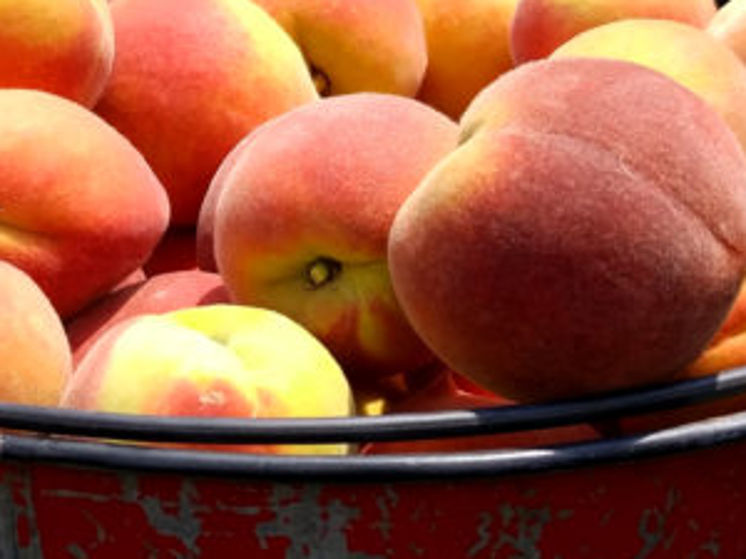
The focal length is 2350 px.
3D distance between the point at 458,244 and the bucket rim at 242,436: 7.1 cm
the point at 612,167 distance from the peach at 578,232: 1.9 cm
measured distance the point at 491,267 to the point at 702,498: 6.7 cm
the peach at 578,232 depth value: 50.0 cm
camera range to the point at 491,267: 50.4 cm
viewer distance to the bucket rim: 47.3 cm
